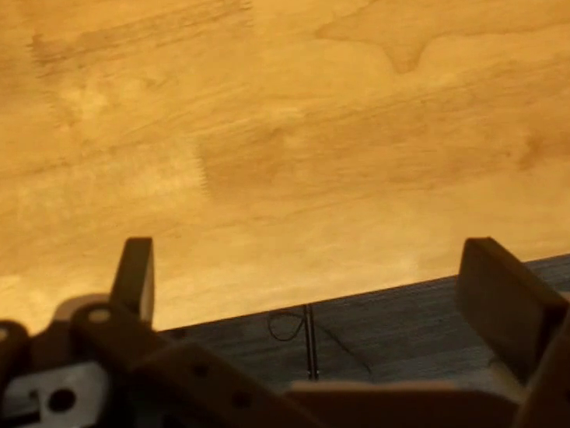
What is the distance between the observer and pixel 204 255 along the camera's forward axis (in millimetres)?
391

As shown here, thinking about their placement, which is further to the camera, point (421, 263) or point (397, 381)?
point (397, 381)

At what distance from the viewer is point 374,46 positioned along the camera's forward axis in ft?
1.13

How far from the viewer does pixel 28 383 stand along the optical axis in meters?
0.10

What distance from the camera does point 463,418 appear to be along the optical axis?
0.311 ft

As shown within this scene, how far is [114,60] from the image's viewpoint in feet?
1.07

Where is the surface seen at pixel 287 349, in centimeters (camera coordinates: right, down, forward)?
(0.2, 30.7, 132.3)

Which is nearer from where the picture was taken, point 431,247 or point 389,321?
point 431,247

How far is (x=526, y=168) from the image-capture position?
39.1 centimetres

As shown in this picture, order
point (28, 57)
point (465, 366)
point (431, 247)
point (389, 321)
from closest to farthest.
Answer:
point (28, 57)
point (431, 247)
point (389, 321)
point (465, 366)

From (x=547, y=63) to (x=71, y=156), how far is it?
295 mm

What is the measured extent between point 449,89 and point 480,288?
0.749ft

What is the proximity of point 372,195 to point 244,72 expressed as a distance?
0.387ft

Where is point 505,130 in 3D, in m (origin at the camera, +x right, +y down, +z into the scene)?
(0.136, -0.053, 0.377)

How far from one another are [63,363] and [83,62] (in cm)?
26.1

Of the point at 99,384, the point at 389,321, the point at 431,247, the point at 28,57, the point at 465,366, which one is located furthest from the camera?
the point at 465,366

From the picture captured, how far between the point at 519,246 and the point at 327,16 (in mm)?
208

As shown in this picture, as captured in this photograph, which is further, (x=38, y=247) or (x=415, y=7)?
(x=38, y=247)

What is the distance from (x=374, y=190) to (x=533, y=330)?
252 mm

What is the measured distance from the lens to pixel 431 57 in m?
0.35

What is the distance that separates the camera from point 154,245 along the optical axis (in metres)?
0.38

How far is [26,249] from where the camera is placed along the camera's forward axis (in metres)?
0.37

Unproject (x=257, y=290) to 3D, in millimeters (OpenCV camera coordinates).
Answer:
(-21, 54, 408)
